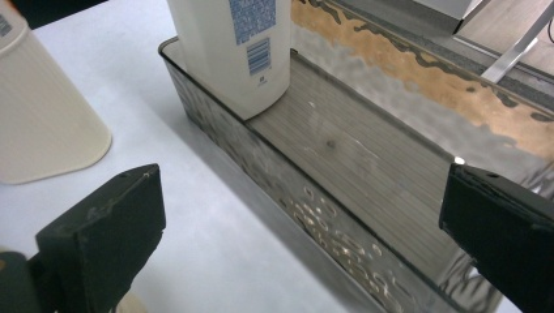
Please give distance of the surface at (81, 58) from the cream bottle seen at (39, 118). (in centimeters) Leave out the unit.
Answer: 17.1
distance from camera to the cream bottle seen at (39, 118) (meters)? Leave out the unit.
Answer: 0.202
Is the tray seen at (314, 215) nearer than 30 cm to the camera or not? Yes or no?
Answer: yes
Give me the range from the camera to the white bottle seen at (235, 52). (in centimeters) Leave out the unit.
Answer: 20.9
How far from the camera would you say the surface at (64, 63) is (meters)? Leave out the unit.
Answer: 0.329
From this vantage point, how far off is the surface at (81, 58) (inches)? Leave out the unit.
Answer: 13.1
